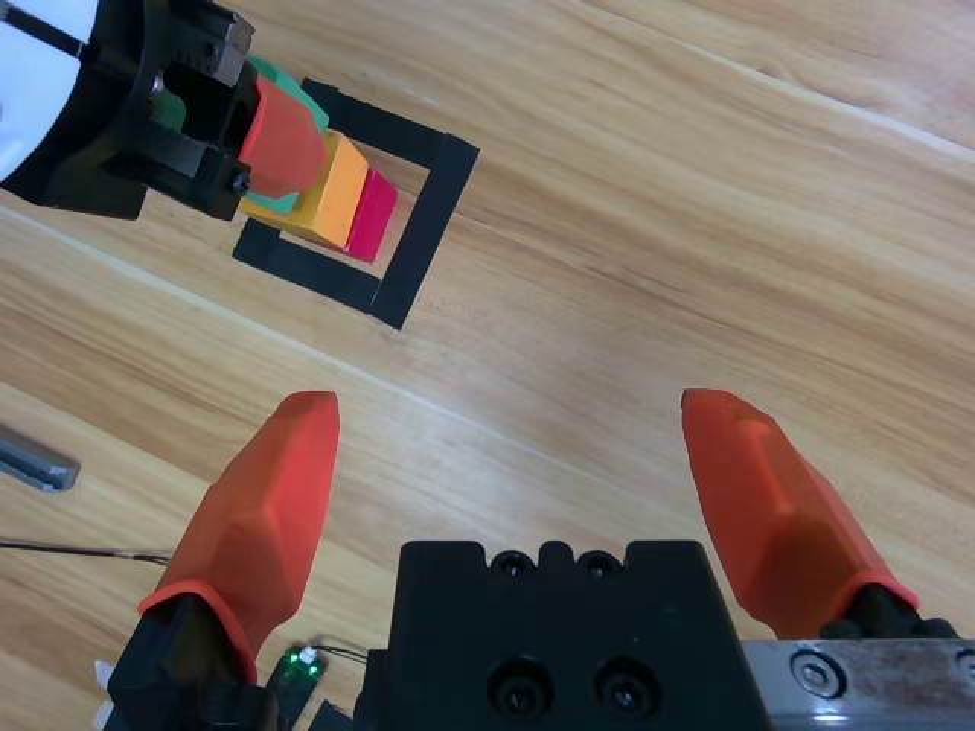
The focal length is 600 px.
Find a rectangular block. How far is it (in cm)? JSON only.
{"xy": [377, 201], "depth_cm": 28.5}
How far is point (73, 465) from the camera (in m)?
0.333
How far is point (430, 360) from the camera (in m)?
0.313
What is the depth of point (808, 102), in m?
0.291
